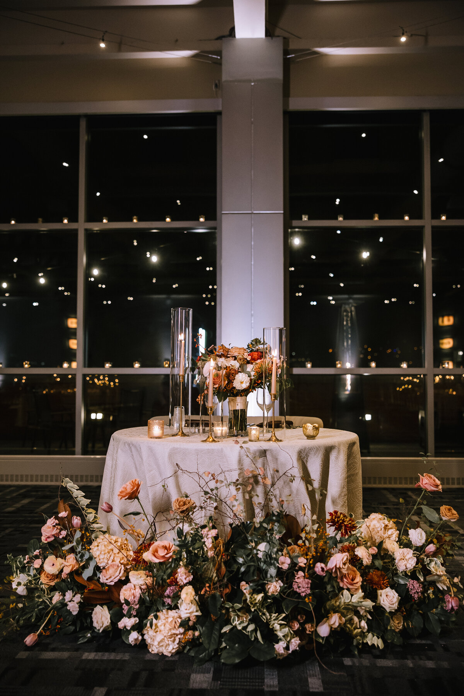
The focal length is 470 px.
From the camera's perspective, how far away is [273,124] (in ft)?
14.2

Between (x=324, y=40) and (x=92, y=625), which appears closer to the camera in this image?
(x=92, y=625)

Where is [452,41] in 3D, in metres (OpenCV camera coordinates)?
(2.04, -2.83, 4.36)

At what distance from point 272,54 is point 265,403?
11.9 ft

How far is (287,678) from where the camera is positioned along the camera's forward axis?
1.57 meters

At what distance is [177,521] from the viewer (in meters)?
1.80

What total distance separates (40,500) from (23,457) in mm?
860

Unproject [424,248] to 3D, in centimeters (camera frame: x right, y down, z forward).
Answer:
(190, -99, 468)

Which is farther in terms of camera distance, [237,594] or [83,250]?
[83,250]

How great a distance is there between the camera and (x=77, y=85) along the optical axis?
4.72 meters

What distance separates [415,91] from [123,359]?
3878mm

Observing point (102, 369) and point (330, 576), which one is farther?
point (102, 369)

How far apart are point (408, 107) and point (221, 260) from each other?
233 cm

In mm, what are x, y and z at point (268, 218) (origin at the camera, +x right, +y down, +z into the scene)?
(336, -1190, 4348)

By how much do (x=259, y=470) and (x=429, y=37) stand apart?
4.61m

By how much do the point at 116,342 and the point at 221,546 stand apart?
3450 mm

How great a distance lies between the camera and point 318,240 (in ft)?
15.7

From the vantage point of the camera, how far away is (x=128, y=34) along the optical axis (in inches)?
179

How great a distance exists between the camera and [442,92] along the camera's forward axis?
455 cm

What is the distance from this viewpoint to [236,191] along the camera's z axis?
435 centimetres

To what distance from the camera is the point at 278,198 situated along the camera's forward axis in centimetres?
435
